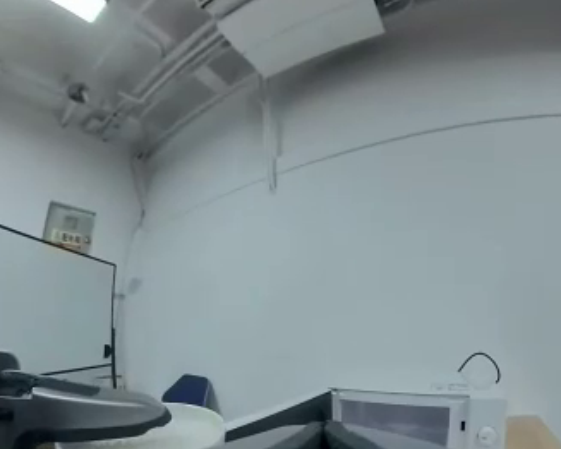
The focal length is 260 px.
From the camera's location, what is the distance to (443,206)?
1010 millimetres

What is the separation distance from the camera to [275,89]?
194.5 cm

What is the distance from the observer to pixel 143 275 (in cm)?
225.0

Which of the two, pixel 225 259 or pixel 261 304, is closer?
pixel 261 304

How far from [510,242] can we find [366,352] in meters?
0.78

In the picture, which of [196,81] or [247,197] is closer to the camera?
[247,197]

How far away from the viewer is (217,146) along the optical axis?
2113mm

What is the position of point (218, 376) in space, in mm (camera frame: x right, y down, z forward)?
(-417, 913, 1428)

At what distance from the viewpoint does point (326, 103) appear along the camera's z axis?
160.6 centimetres

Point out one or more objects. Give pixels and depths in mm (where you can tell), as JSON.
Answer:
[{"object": "bowl", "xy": [151, 441]}, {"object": "microwave", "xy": [416, 415], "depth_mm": 405}]

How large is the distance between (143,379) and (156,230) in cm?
130.3

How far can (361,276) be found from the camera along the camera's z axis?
3.678 ft

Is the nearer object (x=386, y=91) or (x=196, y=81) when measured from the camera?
(x=386, y=91)

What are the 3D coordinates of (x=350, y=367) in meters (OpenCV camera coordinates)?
(0.304, 0.634, 1.003)

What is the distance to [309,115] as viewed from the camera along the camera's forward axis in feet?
5.41

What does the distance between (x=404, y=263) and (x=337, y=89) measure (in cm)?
118.1

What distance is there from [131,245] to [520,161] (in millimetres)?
2985

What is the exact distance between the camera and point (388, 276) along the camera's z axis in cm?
104.8
